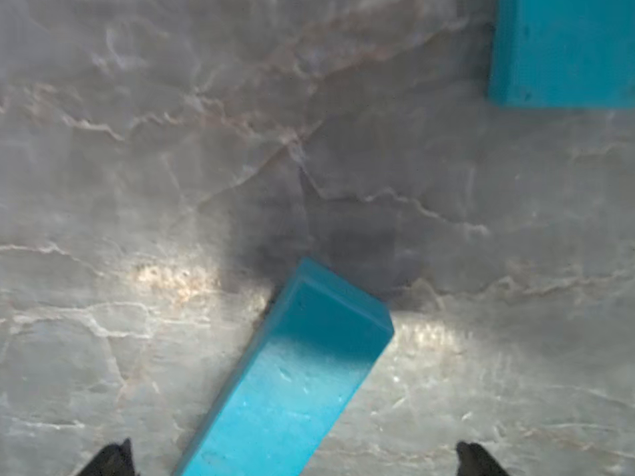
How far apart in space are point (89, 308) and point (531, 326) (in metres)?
0.132

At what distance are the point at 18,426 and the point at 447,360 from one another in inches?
5.52

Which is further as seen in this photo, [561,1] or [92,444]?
[92,444]

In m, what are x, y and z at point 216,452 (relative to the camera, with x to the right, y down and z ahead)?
(-0.029, 0.056, 0.126)

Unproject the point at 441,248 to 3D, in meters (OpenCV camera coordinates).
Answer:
(0.034, 0.002, 0.129)

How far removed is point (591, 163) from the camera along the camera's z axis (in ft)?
0.407

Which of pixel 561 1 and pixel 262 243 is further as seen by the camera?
pixel 262 243

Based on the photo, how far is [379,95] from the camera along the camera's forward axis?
0.118 metres

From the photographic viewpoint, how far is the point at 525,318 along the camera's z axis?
0.445 ft

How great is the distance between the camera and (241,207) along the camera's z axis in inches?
4.93

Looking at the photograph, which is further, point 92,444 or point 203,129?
point 92,444

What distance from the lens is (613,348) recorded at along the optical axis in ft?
0.454

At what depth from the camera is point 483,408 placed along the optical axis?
144 mm

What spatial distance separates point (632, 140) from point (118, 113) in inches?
5.37

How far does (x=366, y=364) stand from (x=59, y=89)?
4.23 inches

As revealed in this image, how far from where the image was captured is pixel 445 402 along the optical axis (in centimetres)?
14.3

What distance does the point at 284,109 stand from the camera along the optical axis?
0.118 metres

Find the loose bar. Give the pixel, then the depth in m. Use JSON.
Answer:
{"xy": [272, 384], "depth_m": 0.121}
